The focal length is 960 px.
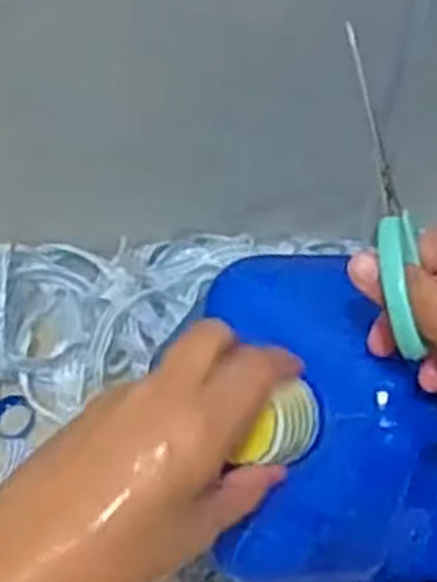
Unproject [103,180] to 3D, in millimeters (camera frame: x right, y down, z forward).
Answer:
(-104, -101, 889)

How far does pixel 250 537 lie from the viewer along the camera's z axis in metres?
0.41

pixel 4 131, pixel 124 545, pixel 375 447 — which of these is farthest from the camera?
pixel 4 131

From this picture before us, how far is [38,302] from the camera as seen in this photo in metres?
0.94

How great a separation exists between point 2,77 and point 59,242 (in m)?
0.21

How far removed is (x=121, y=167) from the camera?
0.88 m

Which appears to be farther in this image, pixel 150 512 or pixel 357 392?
pixel 357 392

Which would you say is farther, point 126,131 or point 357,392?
point 126,131

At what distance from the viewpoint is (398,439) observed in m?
0.38

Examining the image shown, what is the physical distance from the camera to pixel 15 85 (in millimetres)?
779

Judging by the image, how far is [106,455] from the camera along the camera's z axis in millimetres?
323

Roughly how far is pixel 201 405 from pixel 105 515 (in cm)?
4.9

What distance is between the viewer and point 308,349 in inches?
16.34

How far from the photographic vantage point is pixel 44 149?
0.85 meters

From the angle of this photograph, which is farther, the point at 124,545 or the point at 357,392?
the point at 357,392

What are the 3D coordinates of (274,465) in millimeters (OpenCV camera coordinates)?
(22, 69, 374)

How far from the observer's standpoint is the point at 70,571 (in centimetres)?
31.8

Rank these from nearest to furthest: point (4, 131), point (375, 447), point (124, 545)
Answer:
point (124, 545), point (375, 447), point (4, 131)

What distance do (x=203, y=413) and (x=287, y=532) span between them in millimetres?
99

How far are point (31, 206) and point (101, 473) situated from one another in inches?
23.96

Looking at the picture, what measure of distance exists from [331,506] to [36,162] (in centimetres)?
55.1

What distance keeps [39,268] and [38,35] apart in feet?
0.87

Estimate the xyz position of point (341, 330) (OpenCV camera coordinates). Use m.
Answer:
(0.053, 0.017, 0.413)
